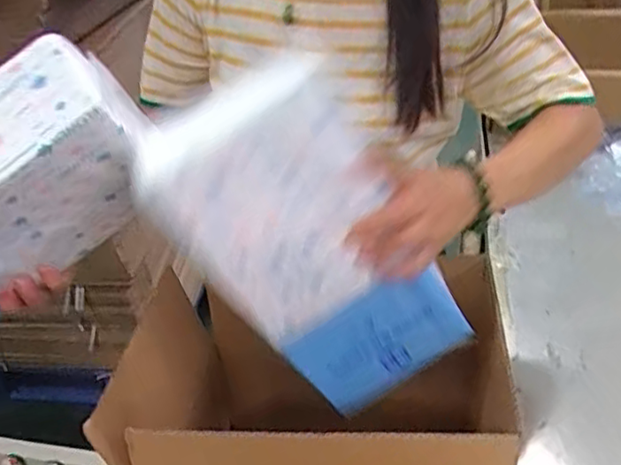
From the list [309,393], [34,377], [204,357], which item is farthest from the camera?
[34,377]

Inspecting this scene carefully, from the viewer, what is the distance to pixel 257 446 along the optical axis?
1.809 ft

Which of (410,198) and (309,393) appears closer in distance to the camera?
(410,198)

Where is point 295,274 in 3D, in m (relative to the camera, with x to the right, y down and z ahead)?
(-0.013, 0.035, 0.537)

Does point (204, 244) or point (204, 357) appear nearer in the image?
point (204, 244)

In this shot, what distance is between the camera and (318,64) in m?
0.462

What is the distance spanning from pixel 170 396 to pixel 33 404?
1.075 metres

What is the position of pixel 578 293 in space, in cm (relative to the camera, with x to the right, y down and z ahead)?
(38.3, 8.7, 91.1)

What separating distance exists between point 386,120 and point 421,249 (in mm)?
169

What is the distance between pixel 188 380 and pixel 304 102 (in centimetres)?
56.6

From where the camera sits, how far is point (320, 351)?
1.932 feet

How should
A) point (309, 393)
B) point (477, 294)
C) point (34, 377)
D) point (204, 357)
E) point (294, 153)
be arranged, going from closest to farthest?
point (294, 153) < point (477, 294) < point (204, 357) < point (309, 393) < point (34, 377)

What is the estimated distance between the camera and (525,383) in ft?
2.387

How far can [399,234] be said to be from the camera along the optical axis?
1.725 feet

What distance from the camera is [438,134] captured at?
2.353 ft

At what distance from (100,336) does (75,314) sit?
100mm

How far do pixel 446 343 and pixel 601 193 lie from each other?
51.8 cm

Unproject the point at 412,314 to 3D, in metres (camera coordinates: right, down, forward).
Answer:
(0.094, 0.075, 0.585)

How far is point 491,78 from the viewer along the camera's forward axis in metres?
0.663

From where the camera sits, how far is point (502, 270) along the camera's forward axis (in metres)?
0.860

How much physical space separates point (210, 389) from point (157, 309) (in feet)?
0.745

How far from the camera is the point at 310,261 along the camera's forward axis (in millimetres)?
533

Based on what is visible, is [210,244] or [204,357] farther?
[204,357]
